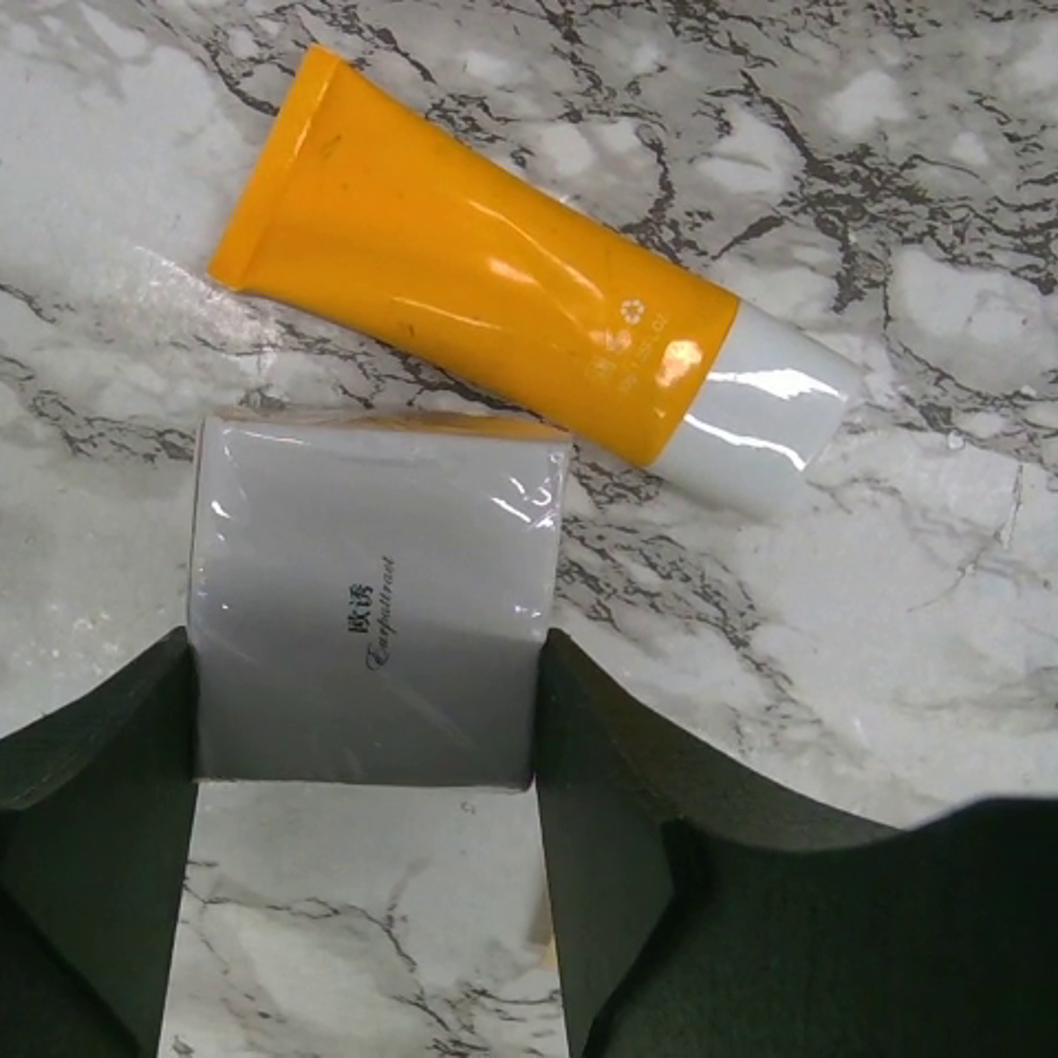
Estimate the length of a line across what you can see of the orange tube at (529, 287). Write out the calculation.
Actual size ≈ 11.6 cm
Opposite edges: (260, 160), (834, 431)
Apparent size = √((834 - 260)² + (431 - 160)²) = 635 px
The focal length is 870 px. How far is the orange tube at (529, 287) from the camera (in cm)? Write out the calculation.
Depth = focal length · actual size / apparent size = 870 · 11.6 / 635 = 15.9 cm
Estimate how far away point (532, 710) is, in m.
0.135
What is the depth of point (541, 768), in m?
0.130
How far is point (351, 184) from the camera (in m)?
0.154
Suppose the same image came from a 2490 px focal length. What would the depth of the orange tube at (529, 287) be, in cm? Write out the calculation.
Depth = focal length · actual size / apparent size = 2490 · 11.6 / 635 = 45.5 cm
